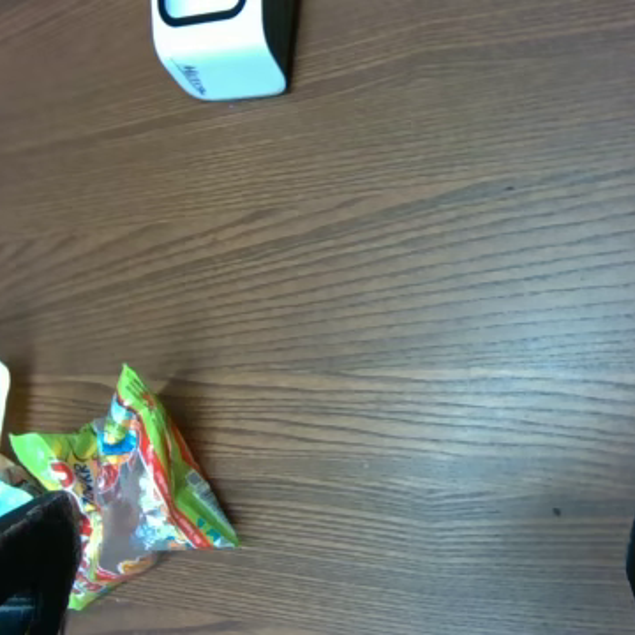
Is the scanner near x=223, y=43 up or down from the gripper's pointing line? up
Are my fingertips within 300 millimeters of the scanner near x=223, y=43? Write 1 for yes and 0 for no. 0
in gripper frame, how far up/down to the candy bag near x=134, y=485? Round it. down: 18 centimeters
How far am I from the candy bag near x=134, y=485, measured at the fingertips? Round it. 32 centimeters
